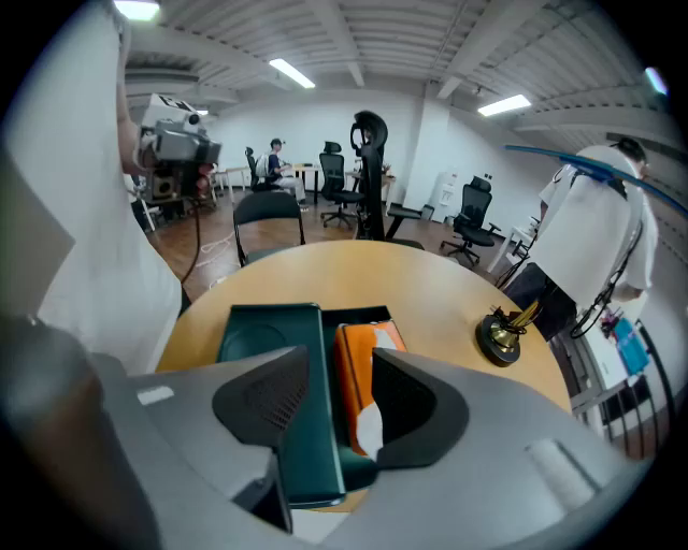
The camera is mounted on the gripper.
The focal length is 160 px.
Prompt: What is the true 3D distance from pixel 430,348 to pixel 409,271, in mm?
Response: roughly 248 millimeters

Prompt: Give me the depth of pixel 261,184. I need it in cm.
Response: roughly 283.2 centimeters

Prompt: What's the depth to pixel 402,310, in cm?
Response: roughly 35.2 centimeters

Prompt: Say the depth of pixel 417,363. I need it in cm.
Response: roughly 7.9 centimeters

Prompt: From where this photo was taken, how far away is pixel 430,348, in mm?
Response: roughly 282 millimeters

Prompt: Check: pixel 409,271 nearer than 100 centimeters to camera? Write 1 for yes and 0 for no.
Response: 1

